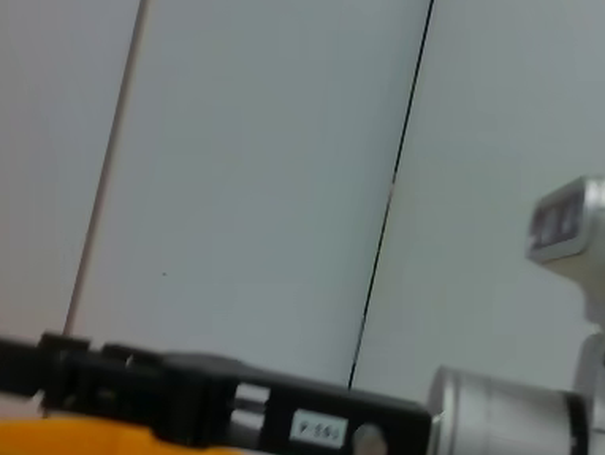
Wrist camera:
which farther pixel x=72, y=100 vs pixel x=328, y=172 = pixel x=328, y=172
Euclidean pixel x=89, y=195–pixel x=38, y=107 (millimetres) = 64
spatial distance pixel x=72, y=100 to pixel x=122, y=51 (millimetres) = 47
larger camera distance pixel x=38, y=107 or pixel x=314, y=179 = pixel x=314, y=179
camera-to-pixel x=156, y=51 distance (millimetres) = 573
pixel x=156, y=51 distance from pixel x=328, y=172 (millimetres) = 240
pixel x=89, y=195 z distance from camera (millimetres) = 546
